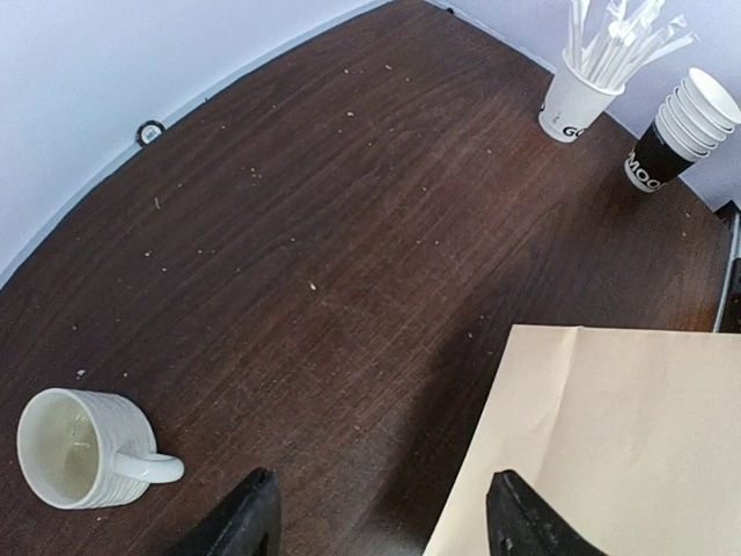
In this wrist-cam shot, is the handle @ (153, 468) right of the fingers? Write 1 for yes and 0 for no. 0
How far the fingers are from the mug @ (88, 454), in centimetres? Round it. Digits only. 33
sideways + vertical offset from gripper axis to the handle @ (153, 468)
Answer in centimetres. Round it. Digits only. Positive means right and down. (-16, 12)
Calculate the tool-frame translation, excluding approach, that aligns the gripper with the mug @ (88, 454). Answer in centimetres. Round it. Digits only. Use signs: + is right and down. (-26, 16)
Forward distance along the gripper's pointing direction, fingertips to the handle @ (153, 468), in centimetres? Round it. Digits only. 9
